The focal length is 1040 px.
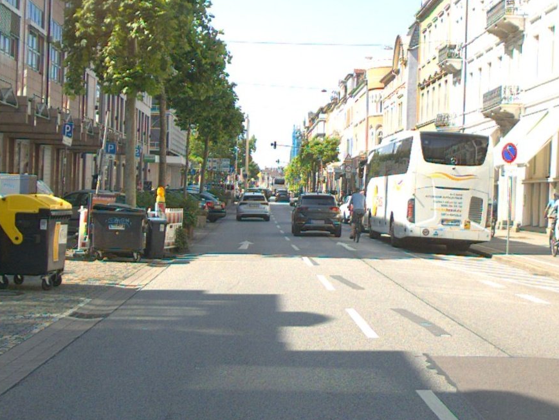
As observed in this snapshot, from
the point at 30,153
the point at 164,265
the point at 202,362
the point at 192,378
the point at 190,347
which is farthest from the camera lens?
the point at 30,153

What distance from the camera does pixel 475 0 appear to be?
59860mm

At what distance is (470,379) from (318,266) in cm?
1350

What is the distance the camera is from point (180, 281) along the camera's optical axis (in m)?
18.4

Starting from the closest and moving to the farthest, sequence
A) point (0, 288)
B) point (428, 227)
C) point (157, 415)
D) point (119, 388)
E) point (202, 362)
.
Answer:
point (157, 415) < point (119, 388) < point (202, 362) < point (0, 288) < point (428, 227)

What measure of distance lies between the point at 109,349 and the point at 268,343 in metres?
1.64

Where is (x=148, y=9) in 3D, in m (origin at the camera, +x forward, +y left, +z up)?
(25.37, 3.20, 4.67)

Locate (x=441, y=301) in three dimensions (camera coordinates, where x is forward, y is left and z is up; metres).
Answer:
(15.15, -2.36, -1.27)

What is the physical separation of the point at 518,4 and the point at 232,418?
45.6 metres

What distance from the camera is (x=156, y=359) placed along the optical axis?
9592mm

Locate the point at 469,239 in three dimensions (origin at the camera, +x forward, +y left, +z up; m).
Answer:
(31.25, -5.72, -0.84)

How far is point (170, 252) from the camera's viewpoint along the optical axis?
25.5 m

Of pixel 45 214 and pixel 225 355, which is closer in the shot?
pixel 225 355

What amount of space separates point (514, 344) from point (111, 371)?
4263 millimetres

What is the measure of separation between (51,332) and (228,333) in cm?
198

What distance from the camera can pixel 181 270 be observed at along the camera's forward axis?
819 inches

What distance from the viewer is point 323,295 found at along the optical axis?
52.0ft

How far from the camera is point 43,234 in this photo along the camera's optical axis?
1645cm

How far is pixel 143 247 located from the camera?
23.6 meters

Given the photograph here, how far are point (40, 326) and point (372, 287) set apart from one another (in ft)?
22.3

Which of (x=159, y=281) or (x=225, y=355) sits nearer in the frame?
(x=225, y=355)

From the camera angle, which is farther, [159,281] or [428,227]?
[428,227]

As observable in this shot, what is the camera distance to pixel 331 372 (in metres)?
8.90
